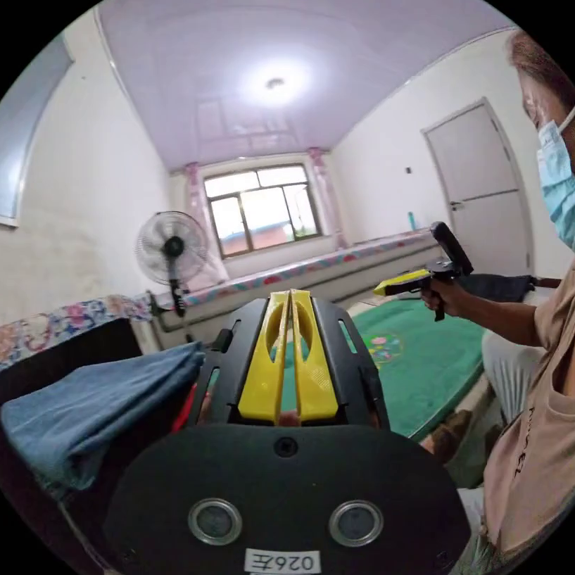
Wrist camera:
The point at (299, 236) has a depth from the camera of 5.0m.
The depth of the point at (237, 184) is 4.4m.
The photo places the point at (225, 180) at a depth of 4.3m.
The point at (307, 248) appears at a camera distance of 4.8m.
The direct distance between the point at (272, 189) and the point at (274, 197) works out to 0.2m.
